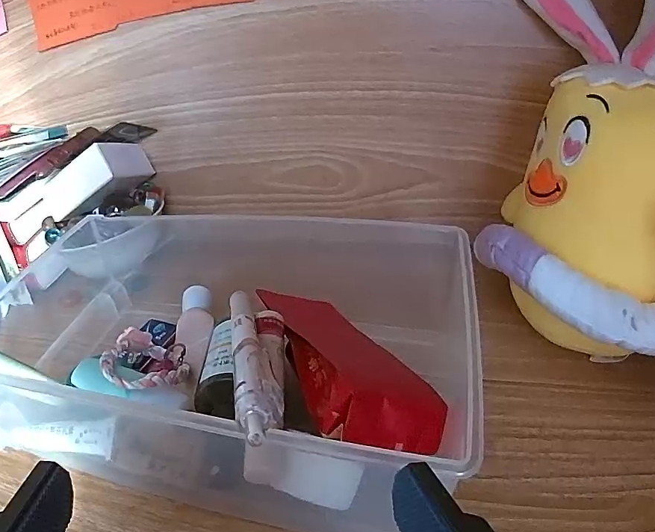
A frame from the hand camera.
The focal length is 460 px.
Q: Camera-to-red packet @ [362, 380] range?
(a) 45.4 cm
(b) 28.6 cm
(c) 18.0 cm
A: (c) 18.0 cm
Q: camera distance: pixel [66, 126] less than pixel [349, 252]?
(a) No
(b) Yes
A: (a) No
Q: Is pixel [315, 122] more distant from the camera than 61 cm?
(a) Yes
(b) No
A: (b) No
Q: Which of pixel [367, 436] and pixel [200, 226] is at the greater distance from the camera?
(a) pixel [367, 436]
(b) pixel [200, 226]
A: (b) pixel [200, 226]
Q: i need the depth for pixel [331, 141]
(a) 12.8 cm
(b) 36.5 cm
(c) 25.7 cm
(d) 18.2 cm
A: (b) 36.5 cm
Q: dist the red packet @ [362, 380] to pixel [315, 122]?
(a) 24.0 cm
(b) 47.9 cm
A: (a) 24.0 cm
